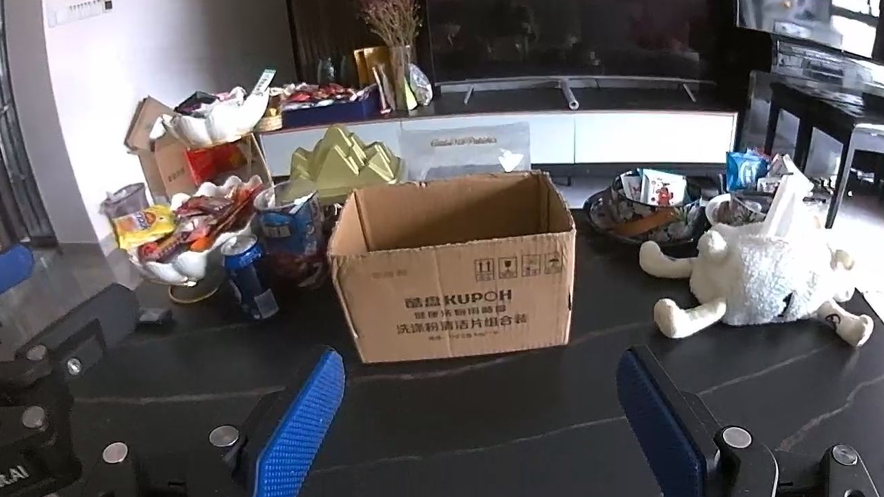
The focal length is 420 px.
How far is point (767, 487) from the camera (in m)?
0.06
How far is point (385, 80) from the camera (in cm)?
160.5
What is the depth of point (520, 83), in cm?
171.3
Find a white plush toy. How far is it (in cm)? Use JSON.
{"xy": [749, 275], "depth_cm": 40.8}
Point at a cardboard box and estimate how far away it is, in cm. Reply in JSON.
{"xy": [448, 266], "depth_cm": 38.3}
